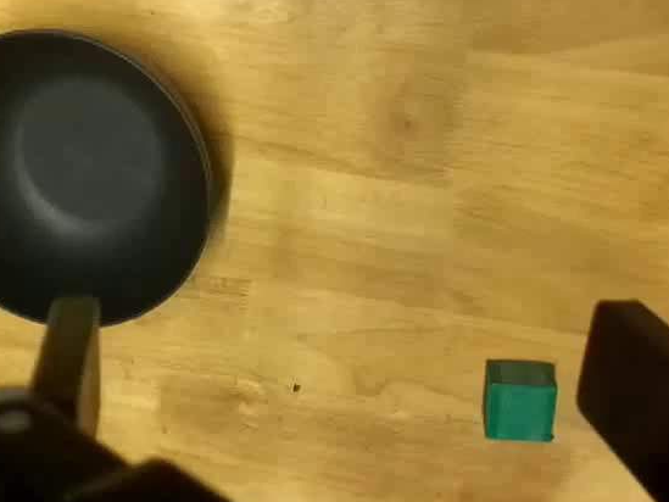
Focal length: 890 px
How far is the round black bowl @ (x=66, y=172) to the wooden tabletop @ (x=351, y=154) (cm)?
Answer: 17.4 centimeters or so.
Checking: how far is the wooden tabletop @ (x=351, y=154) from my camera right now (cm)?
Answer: Close to 52.1 centimeters.
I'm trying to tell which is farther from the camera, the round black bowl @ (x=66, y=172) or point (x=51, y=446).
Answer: The round black bowl @ (x=66, y=172) is deeper.
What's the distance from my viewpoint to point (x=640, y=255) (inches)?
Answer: 20.8 inches.
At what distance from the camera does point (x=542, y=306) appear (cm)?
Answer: About 54.3 centimeters.
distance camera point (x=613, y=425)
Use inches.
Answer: About 6.4 inches.
